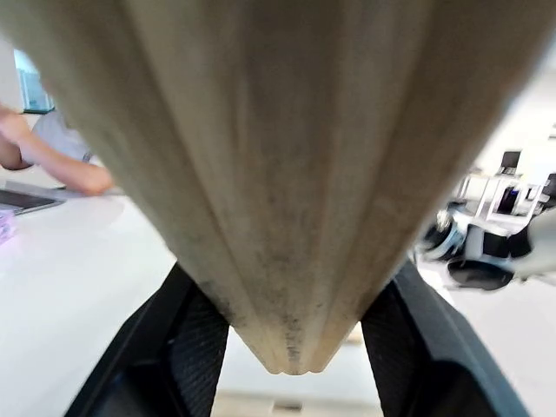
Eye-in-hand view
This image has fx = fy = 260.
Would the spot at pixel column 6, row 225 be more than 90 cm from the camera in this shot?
No.
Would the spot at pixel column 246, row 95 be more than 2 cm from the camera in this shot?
Yes.
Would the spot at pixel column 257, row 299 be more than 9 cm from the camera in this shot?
No.
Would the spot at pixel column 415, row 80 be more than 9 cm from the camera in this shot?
No.
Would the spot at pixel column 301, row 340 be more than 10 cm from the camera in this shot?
No.
